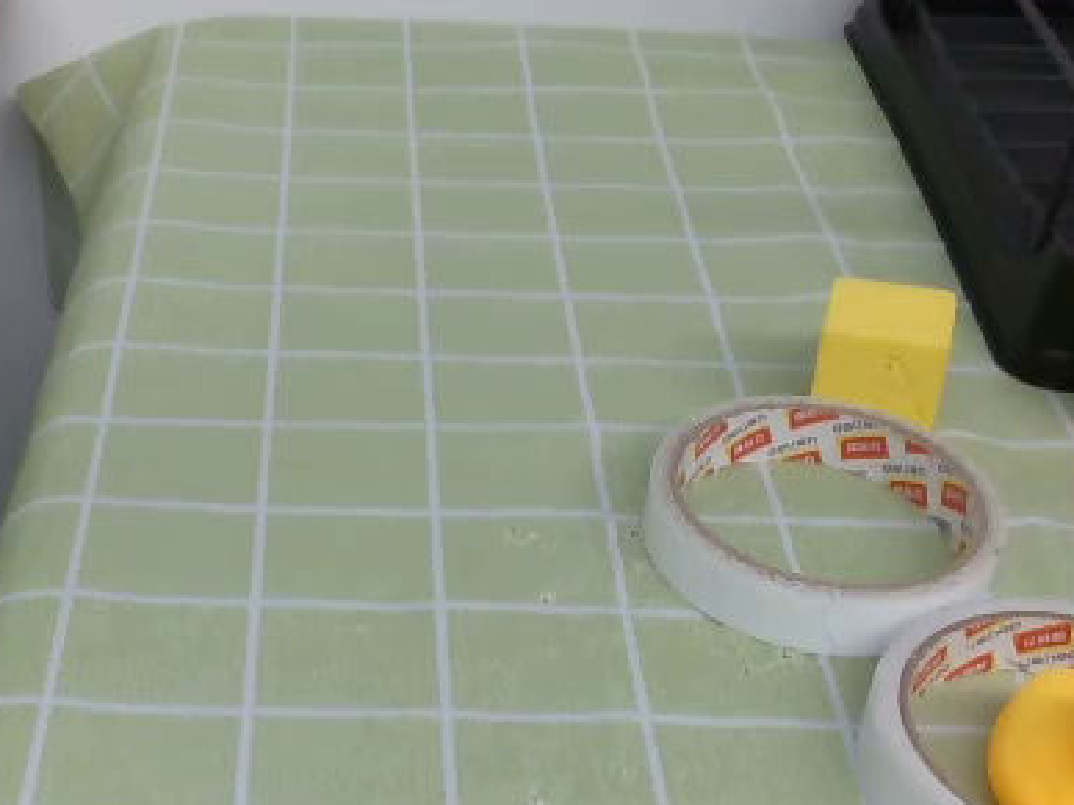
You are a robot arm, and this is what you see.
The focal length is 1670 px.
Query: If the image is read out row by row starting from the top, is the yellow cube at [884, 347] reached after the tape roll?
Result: No.
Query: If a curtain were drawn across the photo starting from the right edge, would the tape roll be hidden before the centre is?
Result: Yes.
